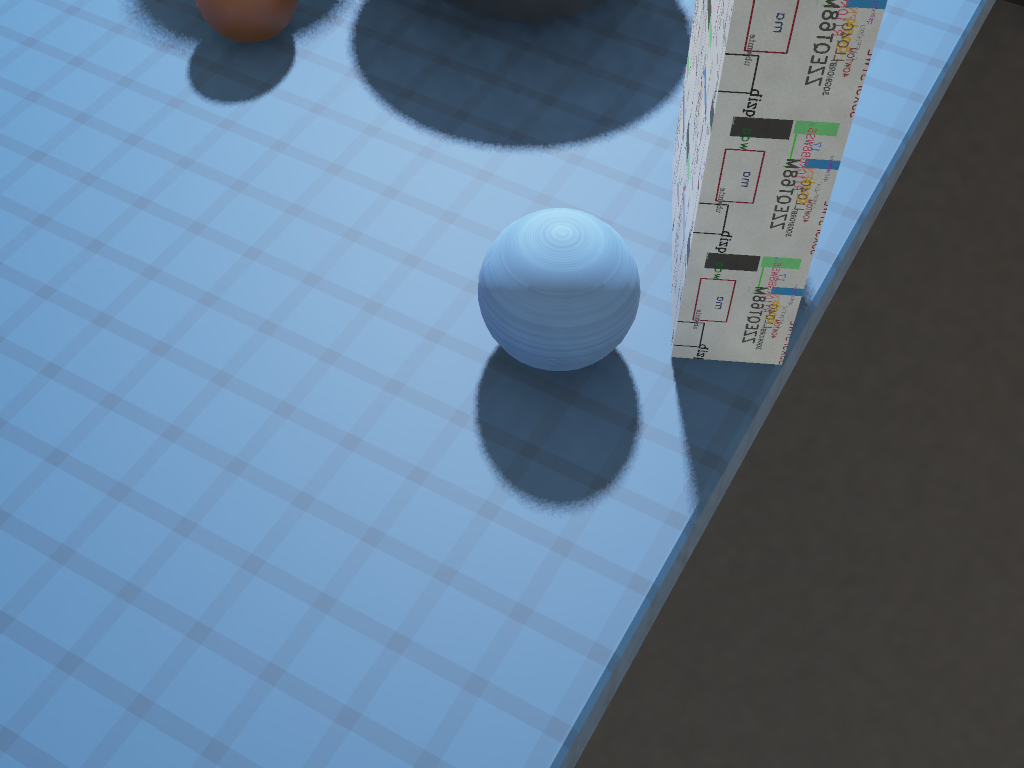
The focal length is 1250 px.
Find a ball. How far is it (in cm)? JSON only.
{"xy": [559, 289], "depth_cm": 38.1}
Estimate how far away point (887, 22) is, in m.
0.540
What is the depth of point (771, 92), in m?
0.333
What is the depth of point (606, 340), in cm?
39.3
